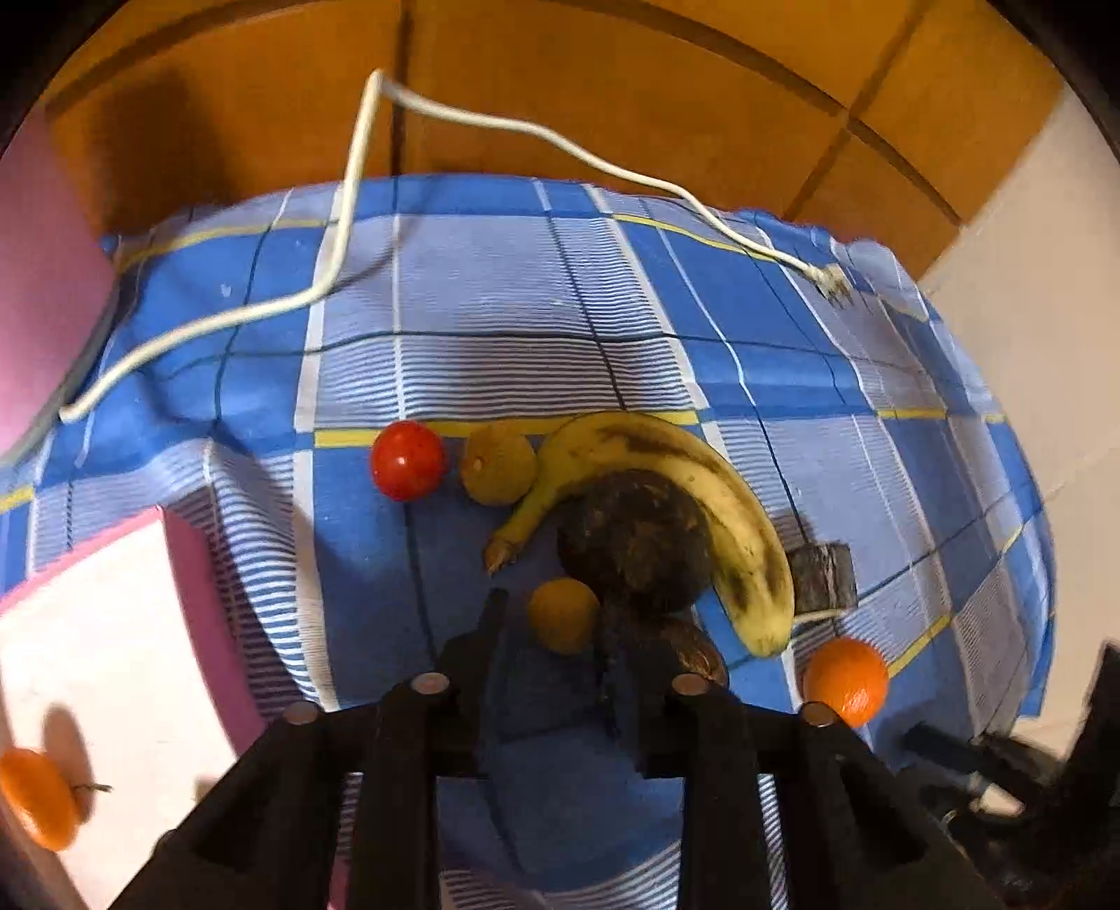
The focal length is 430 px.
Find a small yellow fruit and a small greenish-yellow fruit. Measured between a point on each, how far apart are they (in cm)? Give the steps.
Small yellow fruit: pixel (564, 614), depth ≈ 11.9 cm
Small greenish-yellow fruit: pixel (499, 466), depth ≈ 13.4 cm
Offset across the image ≈ 4.7 cm
Depth offset = 13.4 − 11.9 = 1.5 cm
Straight-line distance = √(offset across the image² + depth offset²) = √(4.7² + 1.5²) = 4.9 cm
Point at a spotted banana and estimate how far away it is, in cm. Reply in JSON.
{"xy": [738, 531], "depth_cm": 14.5}
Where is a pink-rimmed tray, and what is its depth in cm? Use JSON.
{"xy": [204, 603], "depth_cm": 8.8}
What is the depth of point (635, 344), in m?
0.201
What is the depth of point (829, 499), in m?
0.197
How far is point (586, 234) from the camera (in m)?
0.229
